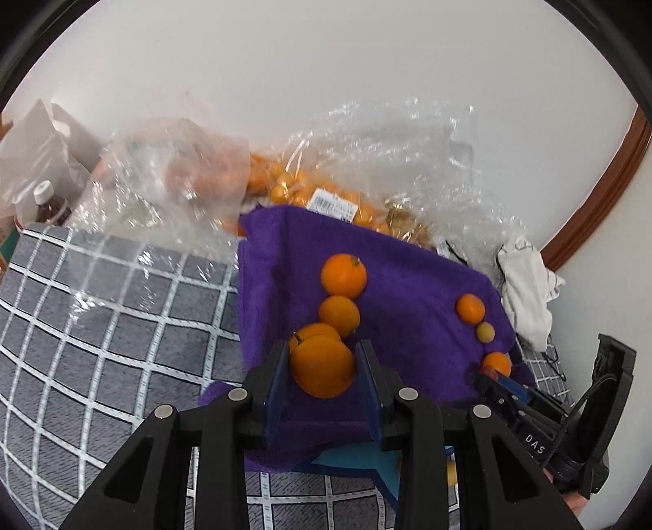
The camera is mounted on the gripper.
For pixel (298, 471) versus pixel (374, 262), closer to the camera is pixel (298, 471).
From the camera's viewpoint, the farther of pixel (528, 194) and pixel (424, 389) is pixel (528, 194).
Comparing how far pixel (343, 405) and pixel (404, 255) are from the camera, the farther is pixel (404, 255).
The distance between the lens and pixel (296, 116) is 11.2 inches.
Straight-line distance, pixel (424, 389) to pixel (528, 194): 19.1 inches.
